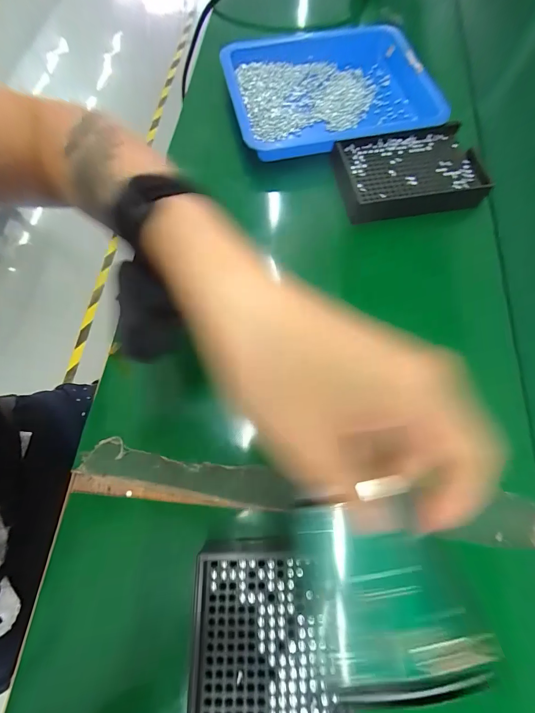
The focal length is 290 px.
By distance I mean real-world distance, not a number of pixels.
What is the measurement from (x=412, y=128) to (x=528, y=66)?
3.166 feet

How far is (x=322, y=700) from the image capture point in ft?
0.536

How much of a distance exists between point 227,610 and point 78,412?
28.8 centimetres

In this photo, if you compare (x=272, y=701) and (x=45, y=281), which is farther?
(x=45, y=281)

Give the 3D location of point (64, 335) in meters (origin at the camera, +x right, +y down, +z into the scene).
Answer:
(-1.010, -0.104, 1.438)

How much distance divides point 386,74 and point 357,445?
475 millimetres

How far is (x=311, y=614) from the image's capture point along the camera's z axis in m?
0.176

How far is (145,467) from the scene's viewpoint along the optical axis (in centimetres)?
21.3

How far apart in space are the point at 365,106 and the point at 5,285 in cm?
163.6

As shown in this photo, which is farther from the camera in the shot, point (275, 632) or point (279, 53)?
point (279, 53)

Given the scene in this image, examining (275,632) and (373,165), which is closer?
(275,632)

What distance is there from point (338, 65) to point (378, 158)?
0.565 ft

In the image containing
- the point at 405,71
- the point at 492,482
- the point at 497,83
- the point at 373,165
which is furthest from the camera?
the point at 497,83

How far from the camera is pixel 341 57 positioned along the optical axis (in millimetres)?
360

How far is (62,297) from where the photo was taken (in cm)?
140.9

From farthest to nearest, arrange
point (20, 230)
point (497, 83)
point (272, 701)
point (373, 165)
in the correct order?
point (20, 230) > point (497, 83) > point (373, 165) > point (272, 701)

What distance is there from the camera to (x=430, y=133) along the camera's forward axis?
306 millimetres

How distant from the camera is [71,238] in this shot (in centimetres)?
135.2

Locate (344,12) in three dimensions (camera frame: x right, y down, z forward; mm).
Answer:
(124, -553, 464)

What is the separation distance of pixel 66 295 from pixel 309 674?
1.675 metres

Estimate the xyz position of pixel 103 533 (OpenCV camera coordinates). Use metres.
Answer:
(-0.198, 0.214, 0.348)

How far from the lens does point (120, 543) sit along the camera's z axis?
1.137ft

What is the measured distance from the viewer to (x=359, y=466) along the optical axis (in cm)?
10.9
